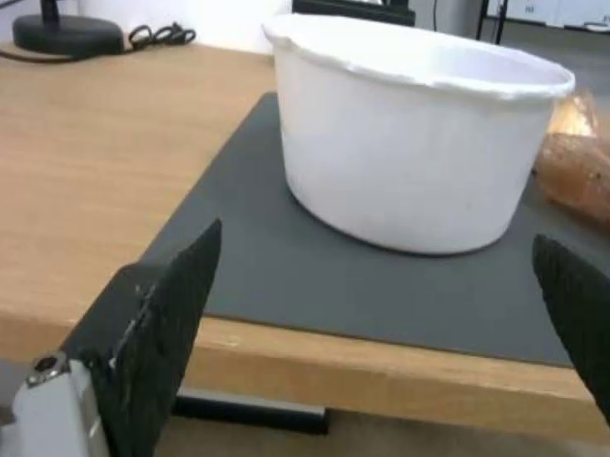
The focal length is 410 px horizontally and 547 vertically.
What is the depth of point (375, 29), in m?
0.403
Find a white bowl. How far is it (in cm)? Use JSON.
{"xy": [412, 126], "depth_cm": 23.0}
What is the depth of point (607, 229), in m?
0.345
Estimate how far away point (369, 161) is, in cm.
24.6
